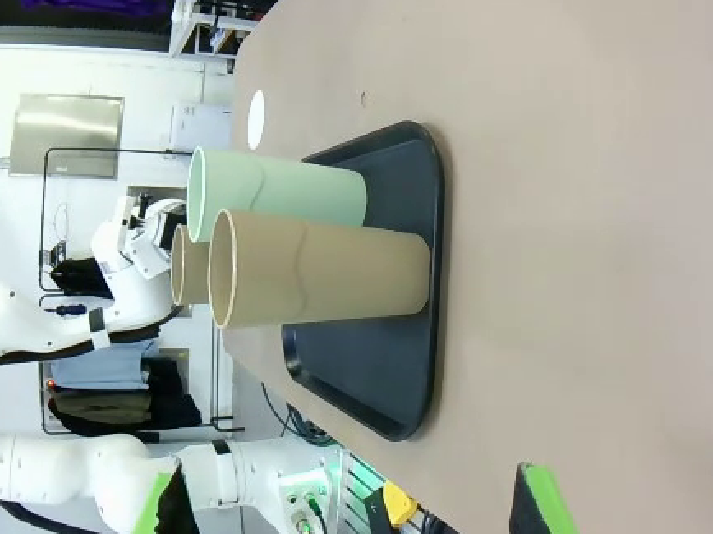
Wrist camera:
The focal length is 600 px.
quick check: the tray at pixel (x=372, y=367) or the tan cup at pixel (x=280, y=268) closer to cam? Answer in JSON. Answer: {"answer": "tan cup"}
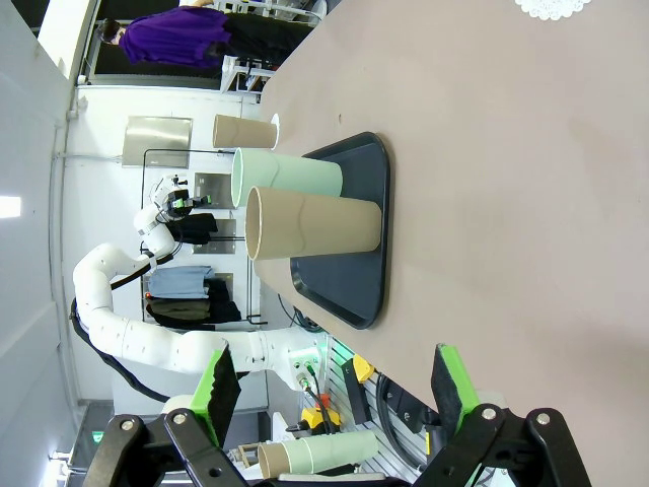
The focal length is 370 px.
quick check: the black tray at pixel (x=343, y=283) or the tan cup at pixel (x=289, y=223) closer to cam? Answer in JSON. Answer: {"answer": "tan cup"}
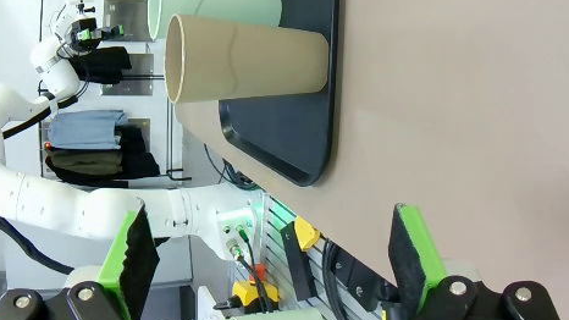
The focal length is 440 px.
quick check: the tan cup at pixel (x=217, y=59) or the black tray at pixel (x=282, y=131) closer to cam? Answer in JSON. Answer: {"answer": "tan cup"}
